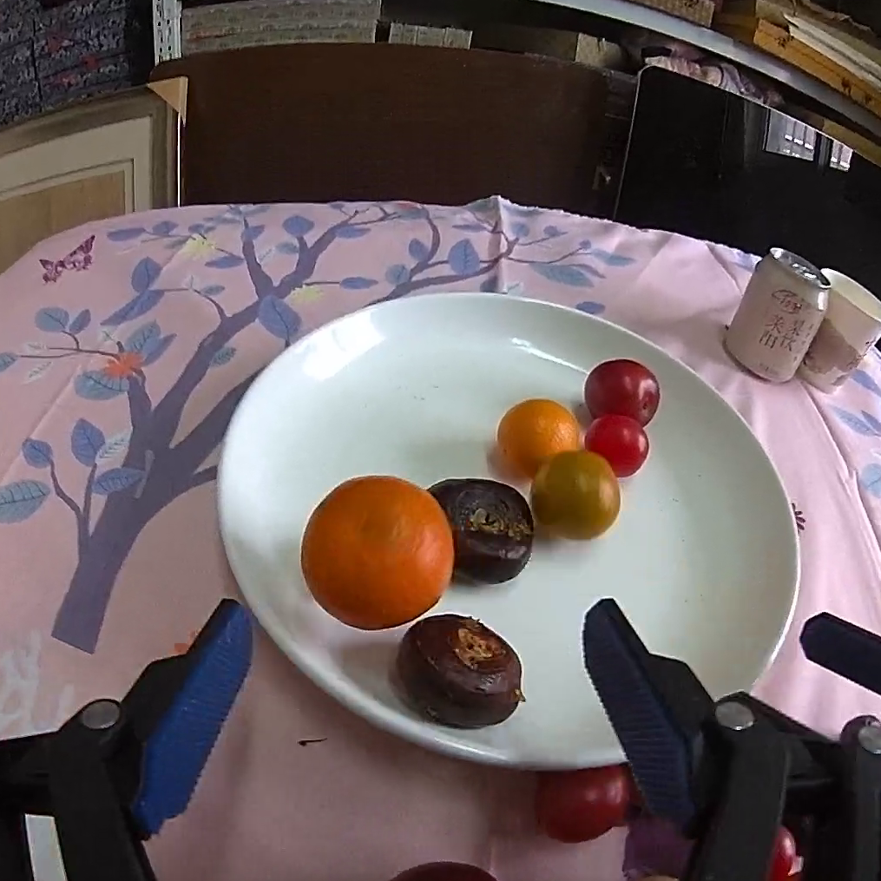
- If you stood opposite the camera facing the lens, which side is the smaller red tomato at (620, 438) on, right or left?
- Left
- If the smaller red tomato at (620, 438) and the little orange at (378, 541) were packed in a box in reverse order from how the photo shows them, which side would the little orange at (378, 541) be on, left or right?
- Right
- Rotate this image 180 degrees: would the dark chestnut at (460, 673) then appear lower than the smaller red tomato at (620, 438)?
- No
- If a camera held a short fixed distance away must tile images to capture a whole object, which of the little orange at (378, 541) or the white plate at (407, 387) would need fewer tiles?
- The little orange
